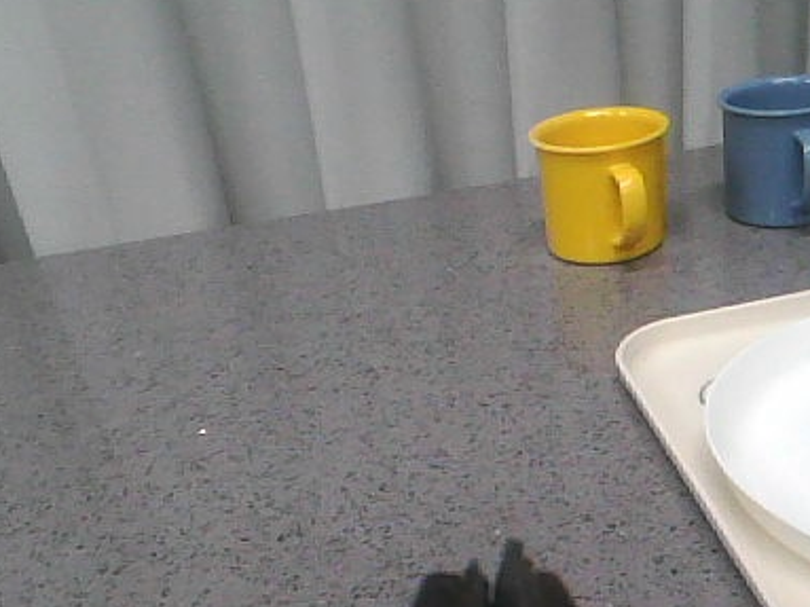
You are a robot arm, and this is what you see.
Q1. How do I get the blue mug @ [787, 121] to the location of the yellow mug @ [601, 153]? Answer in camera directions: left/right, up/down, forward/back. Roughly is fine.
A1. 0.10 m to the left / 0.02 m down / 0.02 m back

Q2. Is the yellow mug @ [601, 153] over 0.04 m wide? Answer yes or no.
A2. yes

